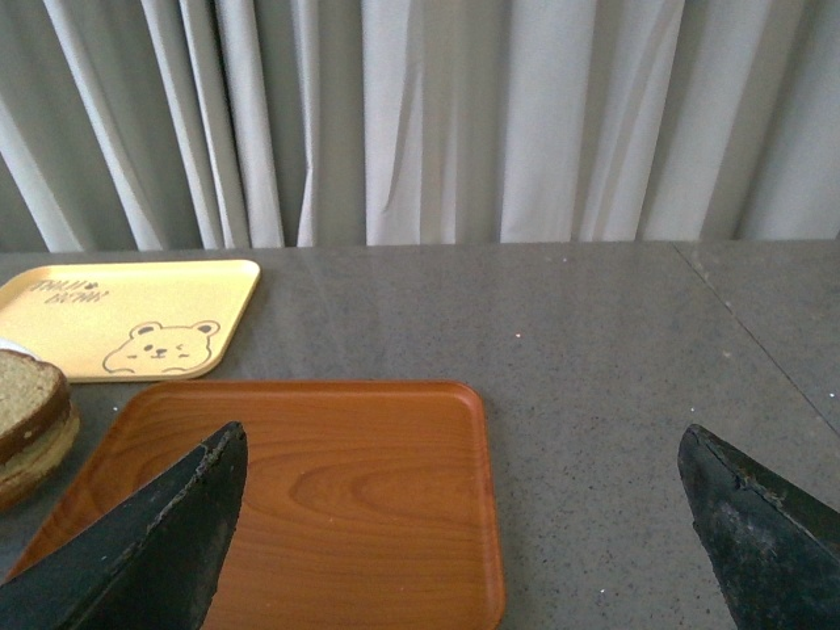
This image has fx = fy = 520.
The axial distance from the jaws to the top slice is 22.4 cm.
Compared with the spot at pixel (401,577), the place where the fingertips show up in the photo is higher.
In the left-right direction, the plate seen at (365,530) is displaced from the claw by 4.5 cm to the left.
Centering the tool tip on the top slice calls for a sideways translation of 28.9 cm to the left.
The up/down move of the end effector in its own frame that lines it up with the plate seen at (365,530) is 22.7 cm down.
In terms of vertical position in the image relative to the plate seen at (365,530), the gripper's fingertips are further up.
